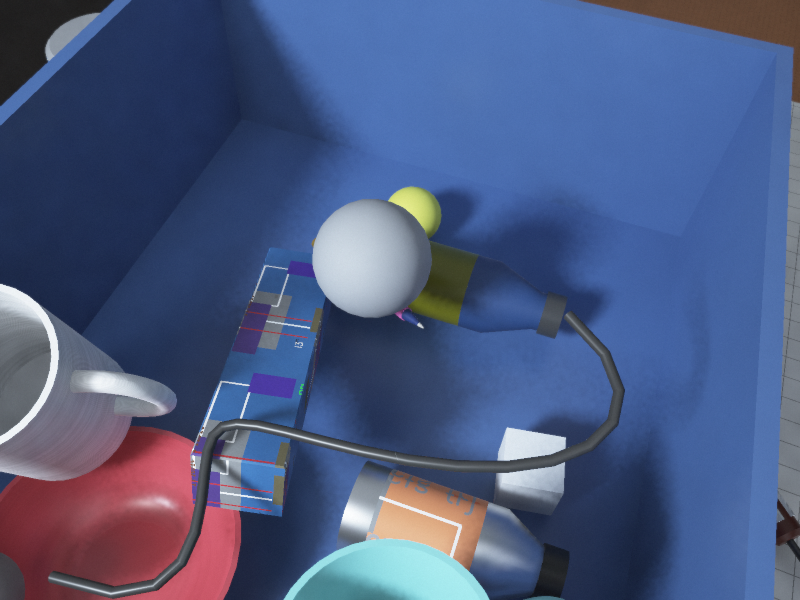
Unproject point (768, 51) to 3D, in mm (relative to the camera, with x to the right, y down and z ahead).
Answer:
(222, -150, 436)

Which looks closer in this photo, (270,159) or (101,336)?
(101,336)

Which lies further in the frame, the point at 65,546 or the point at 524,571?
the point at 65,546

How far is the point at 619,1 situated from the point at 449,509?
2112mm

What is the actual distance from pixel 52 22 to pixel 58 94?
528 mm

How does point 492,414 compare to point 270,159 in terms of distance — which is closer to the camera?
point 492,414

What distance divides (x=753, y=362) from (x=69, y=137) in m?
0.385

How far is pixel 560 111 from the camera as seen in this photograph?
518 mm

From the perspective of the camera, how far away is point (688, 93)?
474 millimetres

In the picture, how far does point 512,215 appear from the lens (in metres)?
0.577

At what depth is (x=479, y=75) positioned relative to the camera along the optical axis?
51.8 centimetres

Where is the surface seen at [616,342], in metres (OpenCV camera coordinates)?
(0.152, 0.030, 0.508)

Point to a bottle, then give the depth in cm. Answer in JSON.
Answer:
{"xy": [454, 532], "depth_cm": 37.3}

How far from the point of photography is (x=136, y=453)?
0.416 m

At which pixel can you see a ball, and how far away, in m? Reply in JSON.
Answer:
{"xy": [372, 258], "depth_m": 0.373}

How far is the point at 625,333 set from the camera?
513 mm

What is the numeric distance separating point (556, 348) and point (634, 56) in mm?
199

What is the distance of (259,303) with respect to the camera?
0.422m

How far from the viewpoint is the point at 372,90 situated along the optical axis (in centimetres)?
56.1
